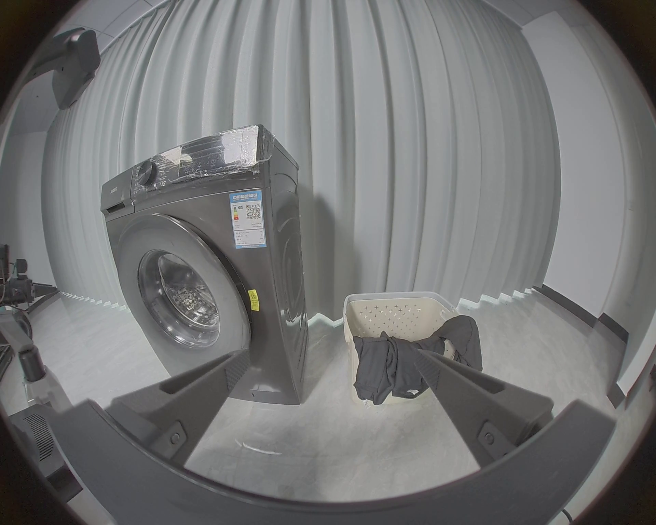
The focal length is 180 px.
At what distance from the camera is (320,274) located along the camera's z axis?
0.980m

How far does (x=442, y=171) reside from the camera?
30.80 inches

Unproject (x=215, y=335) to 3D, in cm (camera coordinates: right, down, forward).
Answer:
(-30.3, 19.8, 40.9)

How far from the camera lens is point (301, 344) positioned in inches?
25.39

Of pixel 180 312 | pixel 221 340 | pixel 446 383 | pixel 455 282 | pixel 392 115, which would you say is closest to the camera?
pixel 446 383

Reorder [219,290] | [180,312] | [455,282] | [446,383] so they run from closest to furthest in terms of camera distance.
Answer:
[446,383]
[219,290]
[180,312]
[455,282]

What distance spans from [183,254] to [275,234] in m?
0.206

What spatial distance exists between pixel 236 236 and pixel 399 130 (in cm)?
92.5

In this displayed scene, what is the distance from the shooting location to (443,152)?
0.747 m

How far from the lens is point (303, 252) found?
0.885m

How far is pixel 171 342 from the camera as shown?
1.349 feet

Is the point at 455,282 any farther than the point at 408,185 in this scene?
Yes

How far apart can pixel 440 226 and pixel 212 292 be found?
3.459 ft

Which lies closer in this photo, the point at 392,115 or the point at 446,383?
the point at 446,383

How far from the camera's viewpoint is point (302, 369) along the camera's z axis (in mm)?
634

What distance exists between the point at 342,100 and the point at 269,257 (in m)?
0.839

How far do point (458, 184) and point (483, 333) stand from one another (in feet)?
2.928

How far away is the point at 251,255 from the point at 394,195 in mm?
807

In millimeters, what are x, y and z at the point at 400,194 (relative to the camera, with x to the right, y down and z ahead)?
(377, -350, 851)

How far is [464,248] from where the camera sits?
0.917 metres

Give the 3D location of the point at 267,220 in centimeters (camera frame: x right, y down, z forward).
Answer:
(-11.7, -8.0, 32.8)

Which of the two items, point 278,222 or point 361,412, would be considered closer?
point 278,222

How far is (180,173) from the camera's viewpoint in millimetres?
275
